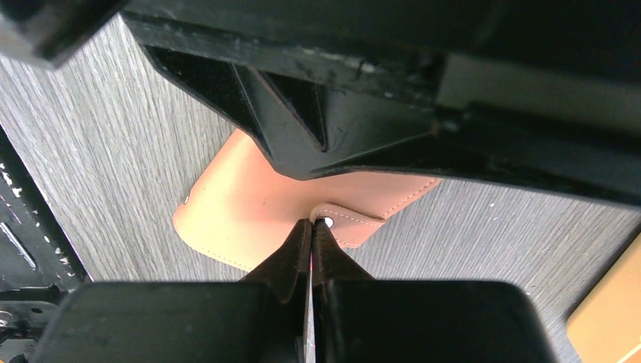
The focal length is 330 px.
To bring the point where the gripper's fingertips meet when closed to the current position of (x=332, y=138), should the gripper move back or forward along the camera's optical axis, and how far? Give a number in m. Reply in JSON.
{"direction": "back", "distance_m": 0.064}

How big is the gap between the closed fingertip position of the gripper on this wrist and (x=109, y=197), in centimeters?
9.9

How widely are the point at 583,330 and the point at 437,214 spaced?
0.527 ft

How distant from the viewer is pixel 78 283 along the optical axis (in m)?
0.202

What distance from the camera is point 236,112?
0.085 metres

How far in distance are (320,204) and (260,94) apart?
7.3 cm

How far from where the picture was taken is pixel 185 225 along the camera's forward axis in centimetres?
15.2

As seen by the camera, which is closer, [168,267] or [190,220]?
[190,220]

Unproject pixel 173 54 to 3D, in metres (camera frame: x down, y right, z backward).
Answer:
(-0.025, -0.027, -0.061)

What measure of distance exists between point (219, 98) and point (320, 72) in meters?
0.043

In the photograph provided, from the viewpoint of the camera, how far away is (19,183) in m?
0.152

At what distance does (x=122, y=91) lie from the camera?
12.5 cm

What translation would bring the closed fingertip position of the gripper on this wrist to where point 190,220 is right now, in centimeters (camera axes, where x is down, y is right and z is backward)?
(-0.2, -5.5, -0.1)

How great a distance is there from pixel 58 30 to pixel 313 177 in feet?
0.268

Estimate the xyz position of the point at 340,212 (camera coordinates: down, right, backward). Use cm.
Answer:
(1.2, 1.1, -14.6)

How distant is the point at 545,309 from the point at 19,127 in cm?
33.5

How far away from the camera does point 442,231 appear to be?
183mm

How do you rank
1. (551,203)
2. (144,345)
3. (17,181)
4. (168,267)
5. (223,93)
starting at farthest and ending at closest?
(168,267) > (551,203) > (17,181) > (223,93) > (144,345)

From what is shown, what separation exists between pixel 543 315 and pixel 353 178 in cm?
21.7

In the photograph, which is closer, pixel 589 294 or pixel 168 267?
pixel 168 267

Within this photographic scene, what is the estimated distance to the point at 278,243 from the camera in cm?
15.9

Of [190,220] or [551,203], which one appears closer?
[190,220]

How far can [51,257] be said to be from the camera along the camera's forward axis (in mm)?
184

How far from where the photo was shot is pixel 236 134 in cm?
13.3

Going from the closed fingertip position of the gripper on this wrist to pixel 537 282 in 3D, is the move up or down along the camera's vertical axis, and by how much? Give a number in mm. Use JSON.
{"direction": "down", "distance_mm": 48}

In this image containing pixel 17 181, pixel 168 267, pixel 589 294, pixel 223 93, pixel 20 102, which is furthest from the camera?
pixel 589 294

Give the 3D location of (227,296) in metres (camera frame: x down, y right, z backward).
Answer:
(0.011, -0.009, -0.033)
